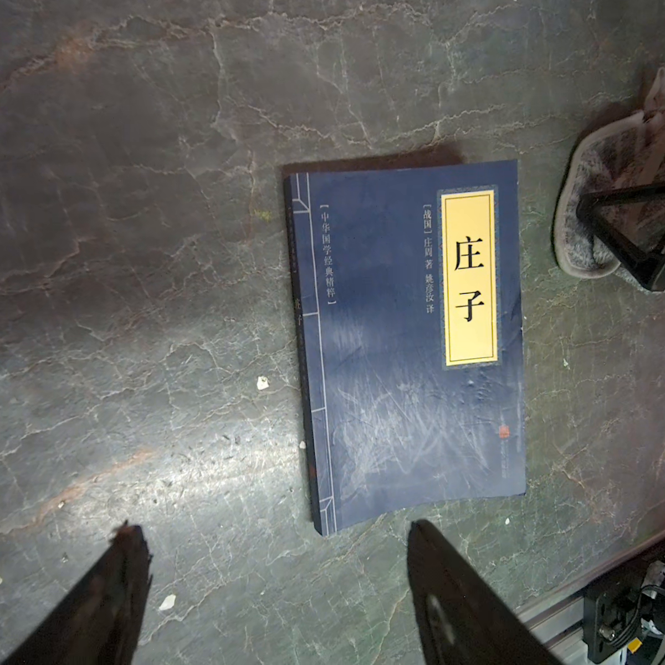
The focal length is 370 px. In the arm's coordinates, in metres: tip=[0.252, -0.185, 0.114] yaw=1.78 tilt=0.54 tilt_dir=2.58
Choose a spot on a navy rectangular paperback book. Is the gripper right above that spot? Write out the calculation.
Navy rectangular paperback book: at (406, 239)
Where the gripper would land: (199, 418)
Gap right in the picture: about 0.115 m
Gap up in the picture: about 0.087 m
Picture right, in the arm's axes = (cos(yaw), sin(yaw)) = (cos(1.78), sin(1.78)) = (-0.208, 0.978)
Picture up, in the arm's axes = (-sin(yaw), cos(yaw)) = (-0.978, -0.208)
Move = gap right * picture right + gap up * picture up = 0.115 * (-0.208, 0.978) + 0.087 * (-0.978, -0.208) = (-0.109, 0.094) m
New position = tip + move = (0.252, -0.185) + (-0.109, 0.094) = (0.143, -0.091) m
Length of the move = sqrt((-0.109)^2 + 0.094^2) = 0.144 m
Lined up (within 0.02 m)? 0.144 >= 0.02, so no
